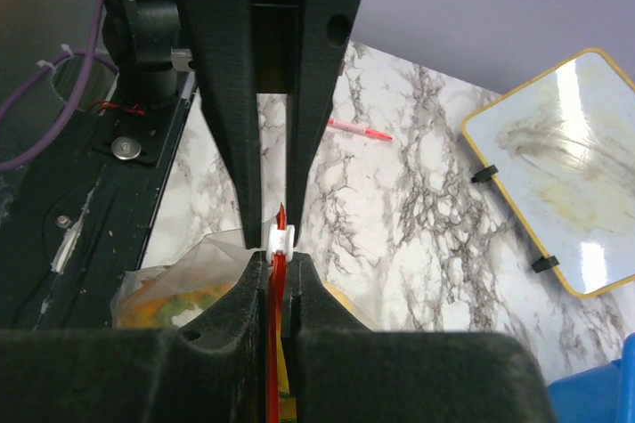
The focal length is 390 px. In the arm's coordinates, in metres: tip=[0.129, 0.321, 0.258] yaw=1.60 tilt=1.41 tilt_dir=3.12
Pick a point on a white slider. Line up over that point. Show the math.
White slider: at (280, 234)
Where the gripper would land: (203, 360)
Gap right in the picture ≈ -0.005 m, ignoring height (the point only appears right of the landing spot because of the viewpoint)
Gap up in the picture ≈ 0.005 m
Picture right, in the arm's axes = (cos(yaw), sin(yaw)) = (cos(1.60), sin(1.60)) = (-0.029, 1.000)
Picture up, in the arm's axes = (-sin(yaw), cos(yaw)) = (-1.000, -0.029)
Move = gap right × picture right + gap up × picture up = -0.005 × (-0.029, 1.000) + 0.005 × (-1.000, -0.029) = (-0.005, -0.005) m
Goal = tip + move = (0.129, 0.321) + (-0.005, -0.005) = (0.124, 0.316) m
Length of the move = √((-0.005)² + (-0.005)²) = 0.007 m
Lined up before the move (within 0.02 m)? 0.007 < 0.02, so yes
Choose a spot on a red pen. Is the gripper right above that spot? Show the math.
Red pen: at (361, 131)
Where the gripper would land: (203, 360)
Gap right in the picture ≈ 0.181 m
Gap up in the picture ≈ 0.314 m
Picture right, in the arm's axes = (cos(yaw), sin(yaw)) = (cos(1.60), sin(1.60)) = (-0.029, 1.000)
Picture up, in the arm's axes = (-sin(yaw), cos(yaw)) = (-1.000, -0.029)
Move = gap right × picture right + gap up × picture up = 0.181 × (-0.029, 1.000) + 0.314 × (-1.000, -0.029) = (-0.319, 0.172) m
Goal = tip + move = (0.129, 0.321) + (-0.319, 0.172) = (-0.190, 0.493) m
Length of the move = √((-0.319)² + 0.172²) = 0.362 m
Lined up (within 0.02 m)? 0.362 ≥ 0.02, so no
